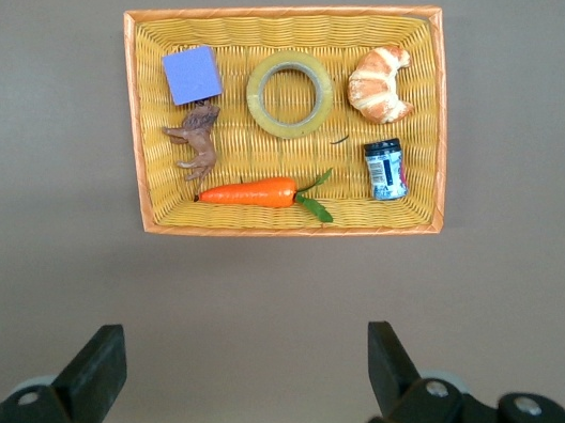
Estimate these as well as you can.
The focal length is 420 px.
Prompt: Turn this photo 90° to the right: does the tape end up below or above the purple cube at (191, 69)?
Response: Below.

Prompt: Reading this image like a line of English text, which would you reach first, the purple cube at (191, 69) or the tape?
Response: The purple cube.

Prompt: Is it a mistake to try to cover the tape with a cloth cut exactly to the outline of the basket at (338, 33)?
Response: No.

